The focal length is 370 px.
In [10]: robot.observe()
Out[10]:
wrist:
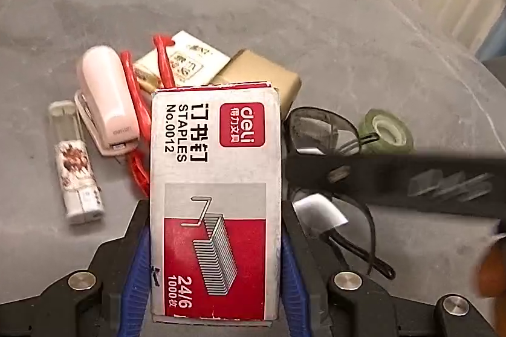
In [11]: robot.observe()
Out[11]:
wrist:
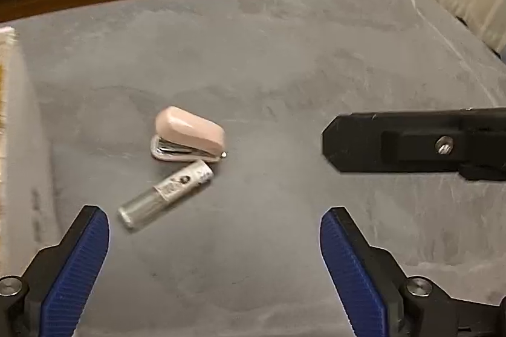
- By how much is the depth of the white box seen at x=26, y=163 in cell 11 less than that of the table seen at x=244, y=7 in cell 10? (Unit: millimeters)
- 220 mm
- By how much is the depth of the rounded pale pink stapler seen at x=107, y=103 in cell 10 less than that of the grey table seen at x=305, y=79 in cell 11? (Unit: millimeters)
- 196 mm
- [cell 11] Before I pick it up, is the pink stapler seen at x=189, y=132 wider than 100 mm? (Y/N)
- N
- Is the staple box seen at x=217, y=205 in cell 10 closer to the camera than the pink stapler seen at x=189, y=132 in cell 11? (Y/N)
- Y
